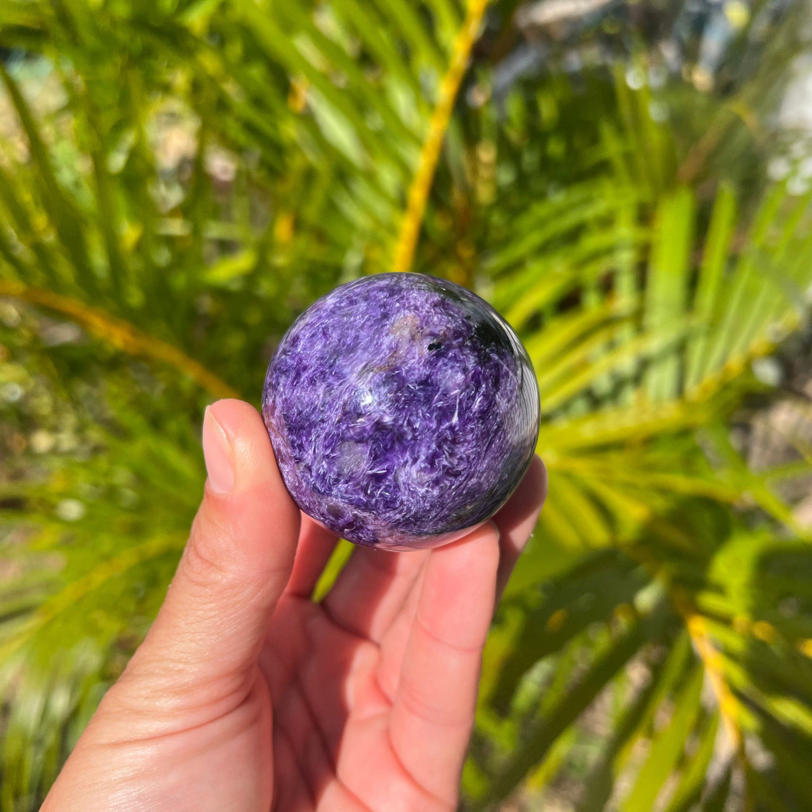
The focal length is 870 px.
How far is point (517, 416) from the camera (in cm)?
17.4
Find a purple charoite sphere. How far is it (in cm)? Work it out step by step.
Location: (401, 410)
Endpoints: (325, 295), (474, 524)
Span in the image = √((474 - 325)² + (524 - 295)²) = 273 px
Physical span ≈ 5.3 cm
Distance from the camera = focal length × physical span / span in the image = 870 × 5.3 / 273 = 16.9 cm
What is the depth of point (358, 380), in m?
0.165
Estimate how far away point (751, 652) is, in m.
0.226
